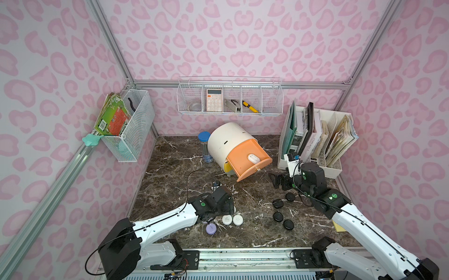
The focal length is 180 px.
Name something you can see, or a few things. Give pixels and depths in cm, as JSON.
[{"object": "yellow middle drawer", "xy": [227, 167], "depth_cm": 87.4}, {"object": "white round drawer cabinet", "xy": [223, 138], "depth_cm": 93.1}, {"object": "yellow black utility knife", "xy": [246, 104], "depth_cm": 100.3}, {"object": "stack of magazines", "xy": [345, 134], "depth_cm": 86.2}, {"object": "green red booklet", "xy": [114, 116], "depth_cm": 74.7}, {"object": "black item in basket", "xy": [130, 101], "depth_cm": 89.8}]
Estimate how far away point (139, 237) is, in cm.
42.9
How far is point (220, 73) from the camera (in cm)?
94.5
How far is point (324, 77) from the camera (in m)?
0.960
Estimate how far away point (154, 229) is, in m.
0.461
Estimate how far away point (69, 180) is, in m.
0.579
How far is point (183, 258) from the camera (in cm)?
74.7
